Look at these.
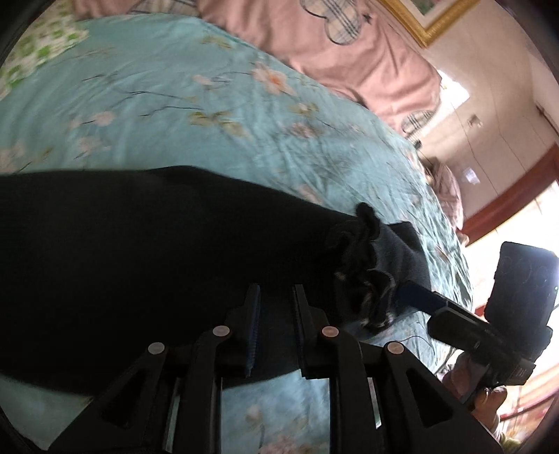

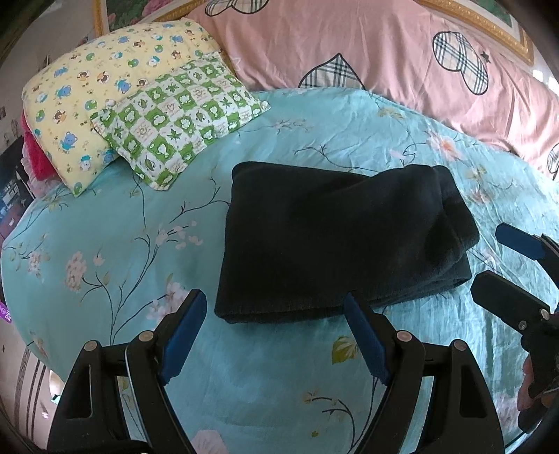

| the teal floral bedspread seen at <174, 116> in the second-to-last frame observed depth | 19.7 cm. |
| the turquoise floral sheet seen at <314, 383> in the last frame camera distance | 13.8 cm. |
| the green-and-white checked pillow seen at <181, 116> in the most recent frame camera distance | 34.0 cm. |
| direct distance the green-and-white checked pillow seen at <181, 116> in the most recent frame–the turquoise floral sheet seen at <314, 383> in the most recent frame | 45.2 cm. |
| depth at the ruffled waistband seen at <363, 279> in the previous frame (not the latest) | 15.7 cm. |
